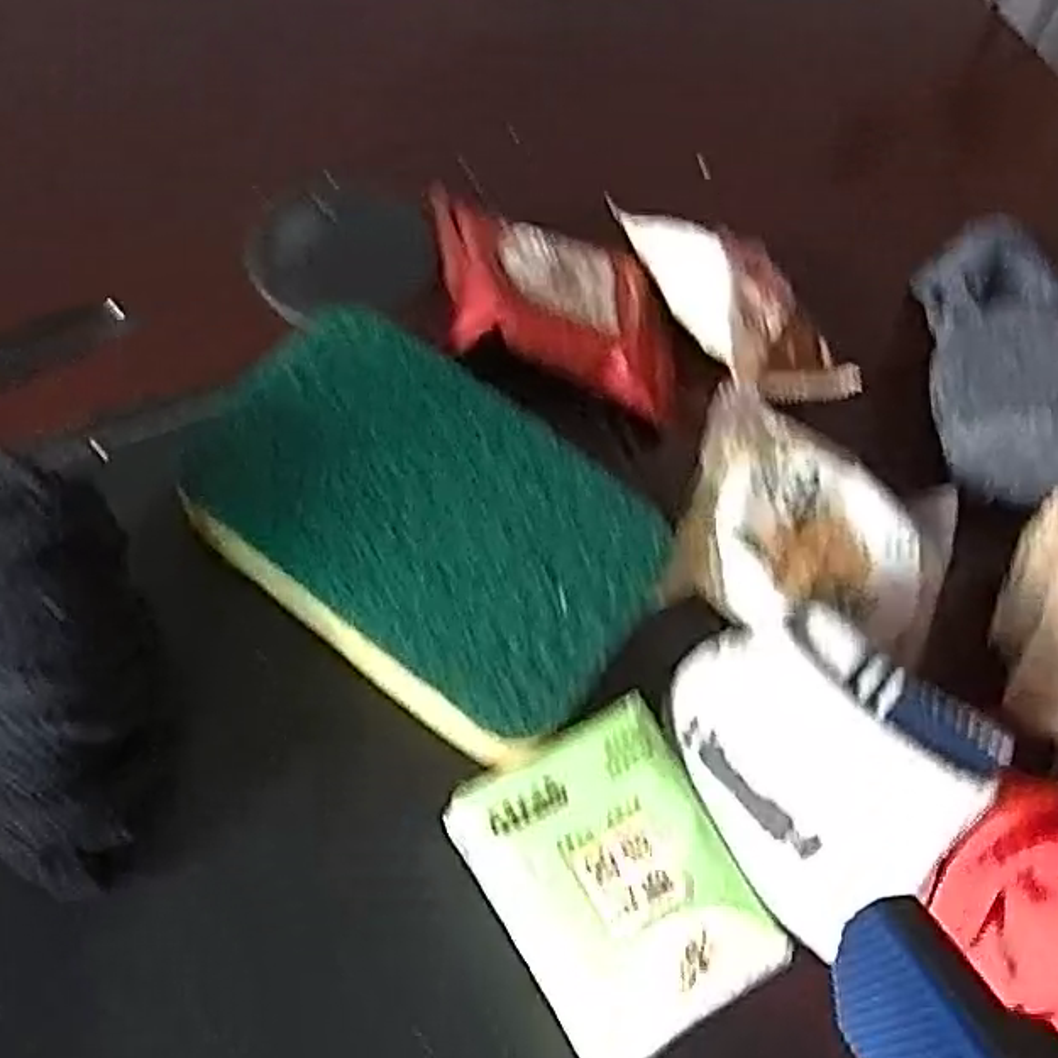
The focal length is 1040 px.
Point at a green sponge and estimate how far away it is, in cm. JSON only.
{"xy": [422, 518], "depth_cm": 24.5}
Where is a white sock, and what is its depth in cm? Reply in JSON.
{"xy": [801, 771], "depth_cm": 20.3}
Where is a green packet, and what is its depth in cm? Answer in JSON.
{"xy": [613, 876], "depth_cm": 22.1}
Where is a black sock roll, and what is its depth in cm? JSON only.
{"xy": [41, 669], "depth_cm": 20.1}
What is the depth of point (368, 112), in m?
0.36
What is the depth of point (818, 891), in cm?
20.2
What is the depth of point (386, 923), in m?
0.25
